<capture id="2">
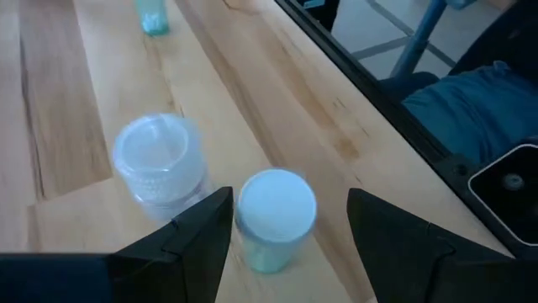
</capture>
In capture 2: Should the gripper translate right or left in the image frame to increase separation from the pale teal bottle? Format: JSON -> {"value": "right"}
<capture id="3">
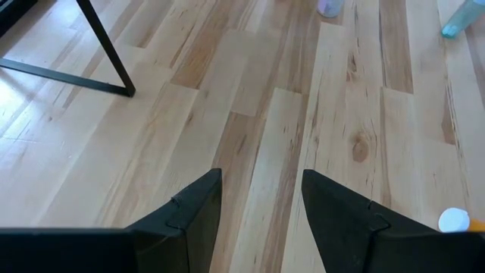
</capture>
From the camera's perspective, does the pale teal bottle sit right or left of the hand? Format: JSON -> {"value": "right"}
